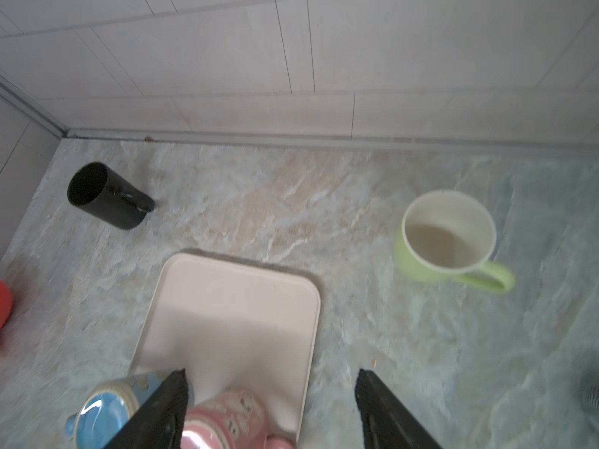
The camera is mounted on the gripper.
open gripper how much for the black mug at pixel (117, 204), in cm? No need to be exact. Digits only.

8

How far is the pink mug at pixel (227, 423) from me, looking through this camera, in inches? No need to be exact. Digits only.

10

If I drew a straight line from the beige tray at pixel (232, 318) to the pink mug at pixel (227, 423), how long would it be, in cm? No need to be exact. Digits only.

15

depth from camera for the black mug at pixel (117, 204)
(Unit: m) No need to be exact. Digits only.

0.44

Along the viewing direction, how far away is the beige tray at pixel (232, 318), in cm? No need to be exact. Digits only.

39

